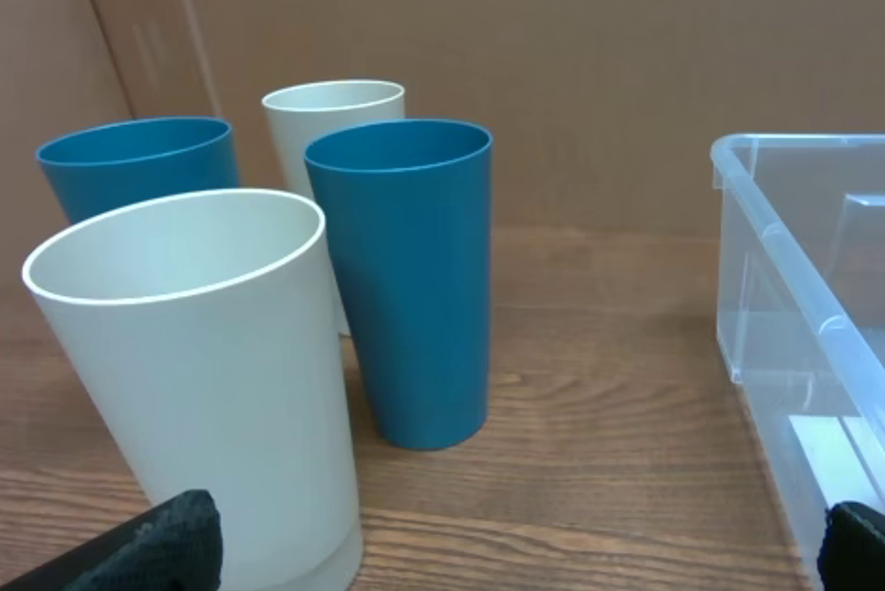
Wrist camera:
- If pixel rows were numbered from the bottom of the photo upward, which of the blue cup at (x=400, y=170) or the white cup at (x=212, y=427) would sit on a lower-numbered row?
(A) the white cup
(B) the blue cup
- (A) the white cup
- If the white cup at (x=212, y=427) is towed to the left on screen, is it being pulled toward the blue cup at (x=400, y=170)?
(A) yes
(B) no
- (B) no
- Which side of the frame, right or left, would you cut away to lose the white cup at (x=212, y=427) while keeping the blue cup at (x=400, y=170)?
(A) left
(B) right
- (A) left
